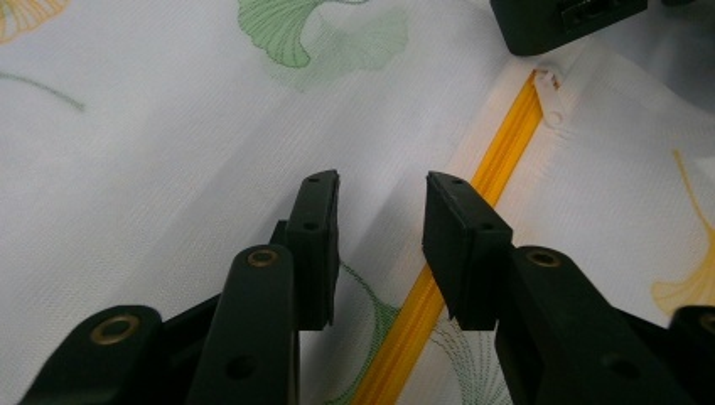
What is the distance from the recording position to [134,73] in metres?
0.116

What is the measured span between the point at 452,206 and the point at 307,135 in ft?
0.184

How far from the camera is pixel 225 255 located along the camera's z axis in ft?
0.332

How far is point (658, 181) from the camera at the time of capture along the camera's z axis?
0.421 ft

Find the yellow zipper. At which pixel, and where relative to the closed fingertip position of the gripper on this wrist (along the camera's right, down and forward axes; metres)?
(498, 152), offset (0.043, -0.012, 0.016)

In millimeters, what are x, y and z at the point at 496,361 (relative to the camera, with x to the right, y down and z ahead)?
(39, 45, 102)

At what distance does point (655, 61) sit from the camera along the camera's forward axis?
0.476 feet

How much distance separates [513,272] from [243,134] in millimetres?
86

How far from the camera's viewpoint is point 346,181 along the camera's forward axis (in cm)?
11.3

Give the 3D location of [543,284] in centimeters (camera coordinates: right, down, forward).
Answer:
(3.3, 1.4, 6.4)

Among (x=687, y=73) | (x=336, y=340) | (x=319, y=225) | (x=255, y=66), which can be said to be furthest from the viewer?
(x=687, y=73)

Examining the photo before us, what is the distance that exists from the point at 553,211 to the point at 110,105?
14.5 cm

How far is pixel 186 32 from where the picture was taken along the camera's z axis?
0.405ft

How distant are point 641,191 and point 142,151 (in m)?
0.165

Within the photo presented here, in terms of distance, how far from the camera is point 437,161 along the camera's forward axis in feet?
0.391

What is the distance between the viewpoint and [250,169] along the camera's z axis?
0.363 feet

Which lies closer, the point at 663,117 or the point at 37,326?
the point at 37,326
